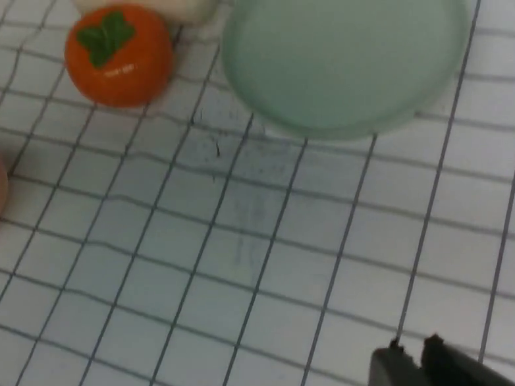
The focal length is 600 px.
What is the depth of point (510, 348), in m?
0.36
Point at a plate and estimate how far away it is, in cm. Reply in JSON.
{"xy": [339, 64], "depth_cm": 47.3}
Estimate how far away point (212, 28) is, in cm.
52.5
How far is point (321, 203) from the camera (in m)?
0.43
